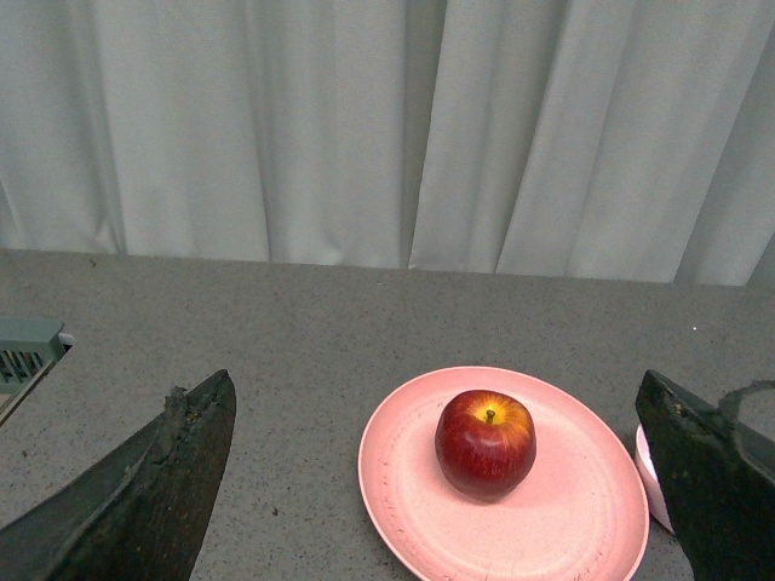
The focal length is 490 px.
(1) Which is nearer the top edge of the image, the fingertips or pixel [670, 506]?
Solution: The fingertips are closer to the top edge than pixel [670, 506].
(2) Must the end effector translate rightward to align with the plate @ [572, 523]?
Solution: Yes
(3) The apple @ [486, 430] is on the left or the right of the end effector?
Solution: Right, no doubt.
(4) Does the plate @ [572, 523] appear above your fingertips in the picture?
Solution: No.
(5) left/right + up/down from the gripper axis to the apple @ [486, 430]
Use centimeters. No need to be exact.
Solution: Move the gripper 6 cm to the right and 20 cm down.
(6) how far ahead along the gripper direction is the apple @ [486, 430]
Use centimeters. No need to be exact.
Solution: The apple @ [486, 430] is 18 cm ahead.
